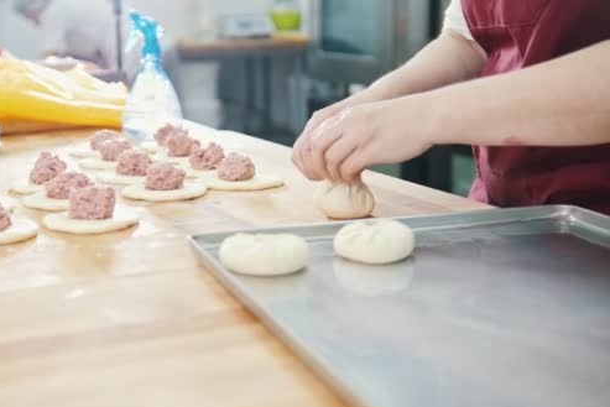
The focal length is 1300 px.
Q1. Can you tell me which is farther away, pixel <557, 363> or the spray bottle at <149, 84>? Answer in a sentence.
A1. Out of pixel <557, 363> and the spray bottle at <149, 84>, the one further from the camera is the spray bottle at <149, 84>.

Q2. Can you estimate how far pixel <519, 156> is from the spray bottle at <149, 84>? Round it. Answer in a sentence.
A2. Pixel <519, 156> lies at a distance from the spray bottle at <149, 84> of about 0.8 m.

Q3. How far away from the viewer does pixel <428, 328> sit? Round it. Answer in a sentence.
A3. The depth of pixel <428, 328> is 1.1 m.

